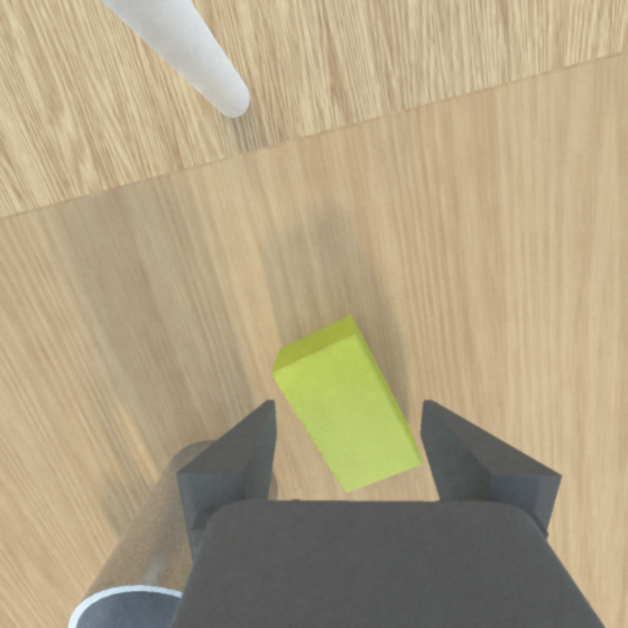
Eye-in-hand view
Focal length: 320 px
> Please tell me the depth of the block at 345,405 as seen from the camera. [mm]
158
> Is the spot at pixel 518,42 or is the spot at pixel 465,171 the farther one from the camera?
spot at pixel 518,42
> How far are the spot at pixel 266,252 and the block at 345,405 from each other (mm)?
87
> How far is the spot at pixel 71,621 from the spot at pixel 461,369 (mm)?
214
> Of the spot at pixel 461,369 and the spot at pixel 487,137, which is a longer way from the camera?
spot at pixel 461,369
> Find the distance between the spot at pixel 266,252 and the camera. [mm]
169
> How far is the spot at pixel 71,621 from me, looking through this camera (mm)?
134
